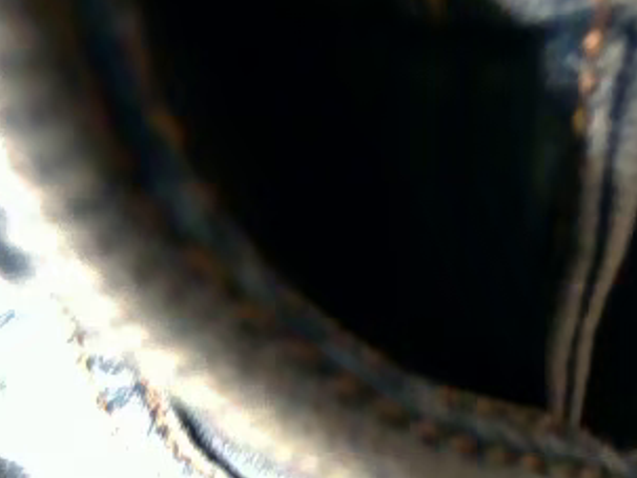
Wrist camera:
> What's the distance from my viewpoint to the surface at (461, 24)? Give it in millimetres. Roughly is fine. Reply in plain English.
The camera is separated from the surface at (461, 24) by 94 mm.
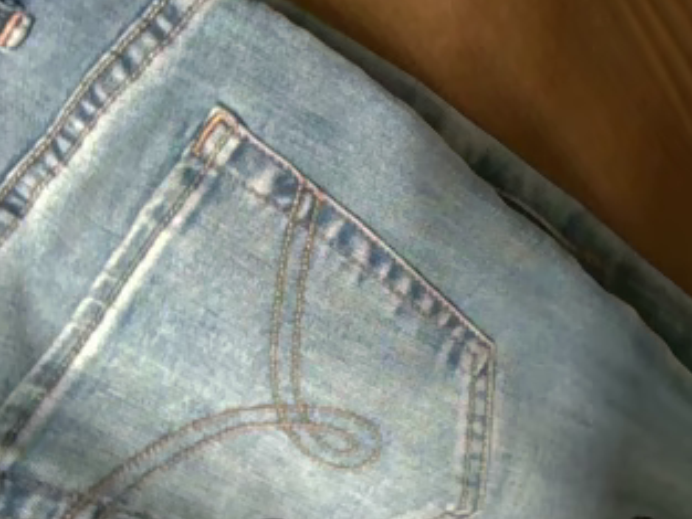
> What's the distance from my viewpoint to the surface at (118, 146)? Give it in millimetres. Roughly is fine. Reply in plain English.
The camera is separated from the surface at (118, 146) by 220 mm.
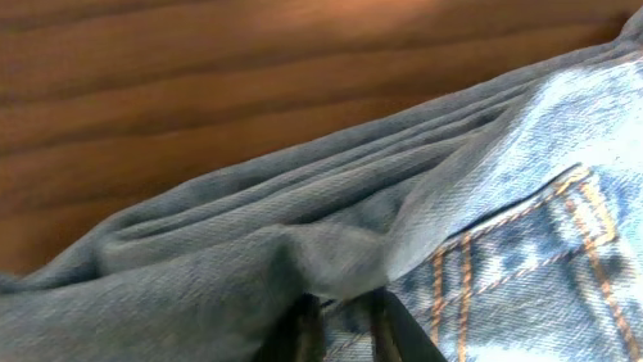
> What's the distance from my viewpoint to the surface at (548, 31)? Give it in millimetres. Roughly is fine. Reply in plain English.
The camera is separated from the surface at (548, 31) by 127 mm.
